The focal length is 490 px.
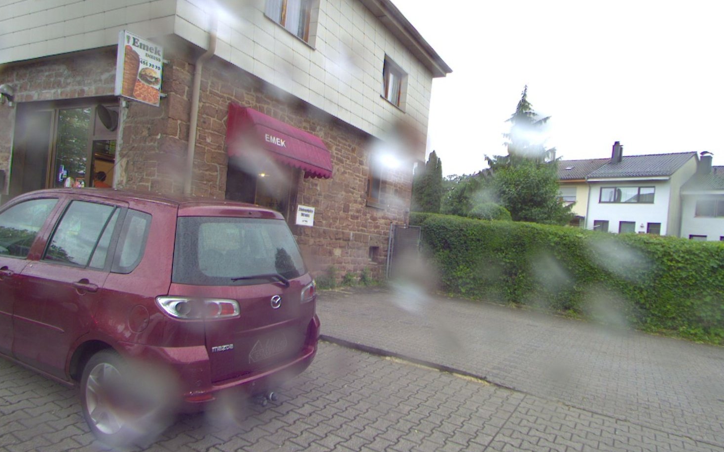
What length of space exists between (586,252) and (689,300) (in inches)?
88.9

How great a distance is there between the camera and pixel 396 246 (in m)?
14.0

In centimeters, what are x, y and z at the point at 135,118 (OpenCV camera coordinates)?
(-363, -166, 793)

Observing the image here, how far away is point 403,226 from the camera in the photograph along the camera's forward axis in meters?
15.1

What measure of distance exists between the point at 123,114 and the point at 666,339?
1111 cm

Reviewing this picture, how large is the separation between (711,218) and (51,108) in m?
42.9

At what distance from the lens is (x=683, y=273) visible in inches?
415

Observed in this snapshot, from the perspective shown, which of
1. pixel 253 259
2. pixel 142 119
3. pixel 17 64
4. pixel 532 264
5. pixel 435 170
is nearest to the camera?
pixel 253 259

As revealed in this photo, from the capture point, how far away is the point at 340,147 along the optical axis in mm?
11780

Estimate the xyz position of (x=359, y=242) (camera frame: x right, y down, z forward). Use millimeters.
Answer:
(-60, 414, 12698)

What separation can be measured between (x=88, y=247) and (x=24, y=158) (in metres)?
8.03

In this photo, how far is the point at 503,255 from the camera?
487 inches

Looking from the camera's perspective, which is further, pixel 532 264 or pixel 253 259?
pixel 532 264

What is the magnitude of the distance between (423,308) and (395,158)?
5734mm

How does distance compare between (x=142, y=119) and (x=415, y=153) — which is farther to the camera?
(x=415, y=153)

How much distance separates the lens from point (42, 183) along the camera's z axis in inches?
375

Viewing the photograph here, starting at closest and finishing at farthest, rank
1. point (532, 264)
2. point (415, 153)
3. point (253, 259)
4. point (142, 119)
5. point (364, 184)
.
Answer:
point (253, 259) → point (142, 119) → point (532, 264) → point (364, 184) → point (415, 153)

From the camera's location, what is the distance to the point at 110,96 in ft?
27.1

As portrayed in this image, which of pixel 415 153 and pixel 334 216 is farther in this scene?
pixel 415 153

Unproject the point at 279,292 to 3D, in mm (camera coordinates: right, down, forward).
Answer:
(-568, 441, 3334)

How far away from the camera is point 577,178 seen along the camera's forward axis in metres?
40.7

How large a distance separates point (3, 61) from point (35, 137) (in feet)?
4.71

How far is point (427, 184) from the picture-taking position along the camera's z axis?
39826mm
